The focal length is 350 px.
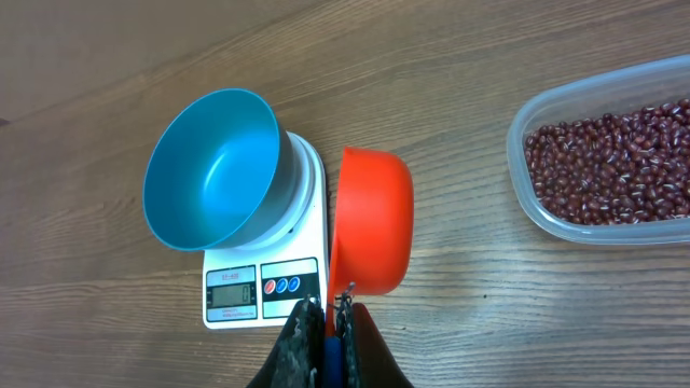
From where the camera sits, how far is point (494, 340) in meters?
0.28

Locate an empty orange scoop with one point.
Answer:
(371, 220)

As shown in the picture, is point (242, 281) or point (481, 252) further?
point (242, 281)

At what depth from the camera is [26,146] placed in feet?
2.37

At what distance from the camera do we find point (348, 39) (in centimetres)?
45.9

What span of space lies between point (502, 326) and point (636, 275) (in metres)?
0.10

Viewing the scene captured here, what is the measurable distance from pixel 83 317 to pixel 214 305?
0.25 metres

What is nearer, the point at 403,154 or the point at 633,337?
the point at 633,337

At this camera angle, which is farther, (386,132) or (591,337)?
(386,132)

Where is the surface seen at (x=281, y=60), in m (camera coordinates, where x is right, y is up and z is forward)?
(-0.086, 0.187, 0.497)

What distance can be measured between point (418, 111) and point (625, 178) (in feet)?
0.65

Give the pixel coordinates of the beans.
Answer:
[613,156]

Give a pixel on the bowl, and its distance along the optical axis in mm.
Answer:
[210, 167], 409 mm

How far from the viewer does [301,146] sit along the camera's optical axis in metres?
0.38

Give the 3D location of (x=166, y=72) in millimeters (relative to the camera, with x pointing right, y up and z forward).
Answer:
(-305, 208, 605)

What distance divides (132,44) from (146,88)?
0.07 metres

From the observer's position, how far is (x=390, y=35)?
433 millimetres

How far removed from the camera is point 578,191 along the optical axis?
25.4 centimetres

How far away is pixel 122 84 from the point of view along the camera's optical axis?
2.123ft

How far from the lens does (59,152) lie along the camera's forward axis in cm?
66.0
